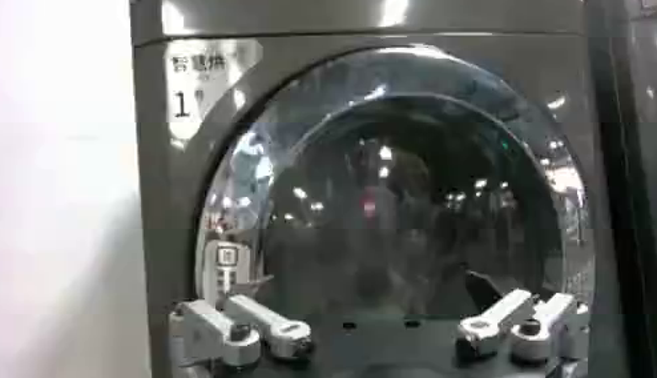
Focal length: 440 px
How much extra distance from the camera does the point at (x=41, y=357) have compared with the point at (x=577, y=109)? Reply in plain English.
The range offset of the point at (x=41, y=357) beyond the point at (x=577, y=109) is 23.1 in.
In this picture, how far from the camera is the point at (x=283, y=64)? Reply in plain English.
The point at (x=283, y=64) is at a depth of 21.9 in.
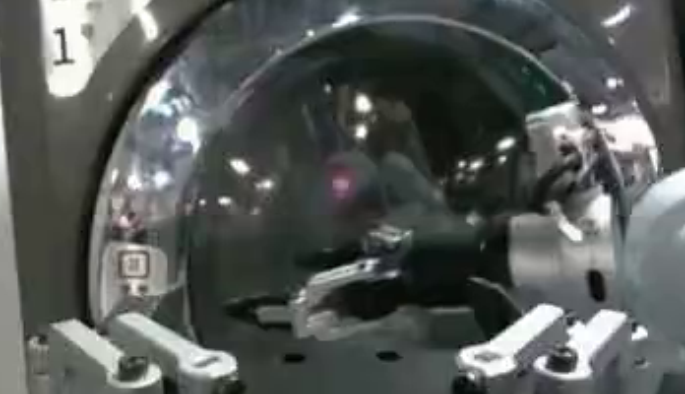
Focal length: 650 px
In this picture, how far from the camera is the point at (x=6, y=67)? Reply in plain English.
The point at (x=6, y=67) is at a depth of 21.5 in.
